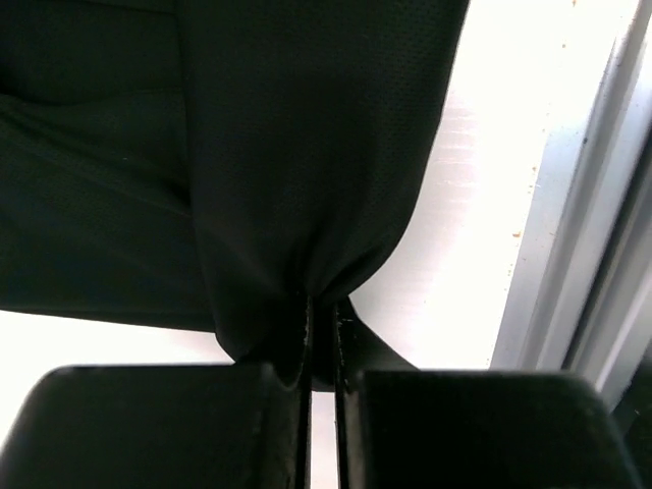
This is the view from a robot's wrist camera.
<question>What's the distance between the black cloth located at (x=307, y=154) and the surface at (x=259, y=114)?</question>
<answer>around 1.7 cm</answer>
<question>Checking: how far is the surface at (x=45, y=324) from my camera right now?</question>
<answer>around 19.1 cm</answer>
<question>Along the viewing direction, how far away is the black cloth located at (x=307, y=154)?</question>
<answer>around 11.6 cm</answer>
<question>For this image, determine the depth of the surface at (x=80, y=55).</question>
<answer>around 12.4 cm</answer>
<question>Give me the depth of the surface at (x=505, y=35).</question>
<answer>around 10.7 cm</answer>
